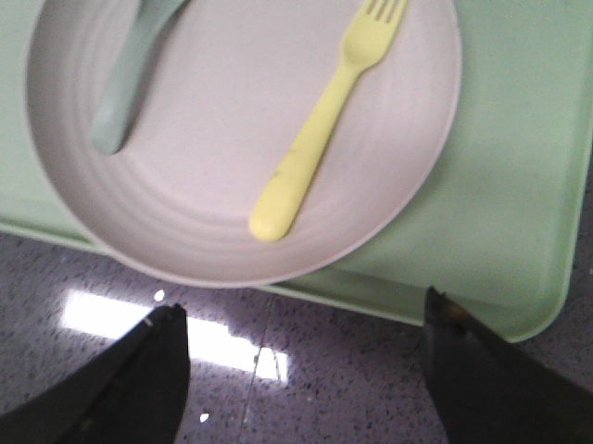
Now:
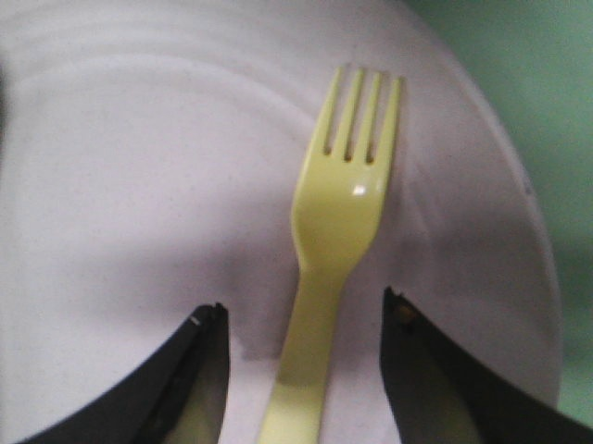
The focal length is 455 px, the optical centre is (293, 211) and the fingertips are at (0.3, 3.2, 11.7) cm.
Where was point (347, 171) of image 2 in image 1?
[377, 22]
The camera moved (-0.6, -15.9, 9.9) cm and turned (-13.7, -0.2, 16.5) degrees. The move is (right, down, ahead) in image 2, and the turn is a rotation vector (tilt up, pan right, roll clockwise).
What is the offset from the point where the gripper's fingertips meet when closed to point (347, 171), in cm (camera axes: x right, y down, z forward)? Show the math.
Same point in image 1: (377, 22)
Lens distortion: small
Without the rotation = (377, 22) rotated by (13.7, 0.2, -16.5) degrees = (308, -142)
Shift in y = -142 - 171 = -313 px
Pixels from centre = -142 - 211 = -353 px
Depth = (focal length · move down - pixels from centre · move ahead) / shift = (455 · (-15.9) - (-353) · 9.9) / (-313) = (-7234.5 - (-3494.7)) / (-313) = -3739.8 / (-313) = 11.9 cm
Right of the camera = (x - centre x) · depth / focal length = (347 - 293) · 11.9 / 455 = 1.4 cm
Down from the camera = (y - centre y) · depth / focal length = (171 - 211) · 11.9 / 455 = -1.0 cm
From the fingertips = (right, down, depth) - fingertips = (1.4, -1.0, 11.9) - (0.3, 3.2, 11.7) = (1.1, -4.2, 0.2) cm
If I closed now, would that point be between the fingertips? no
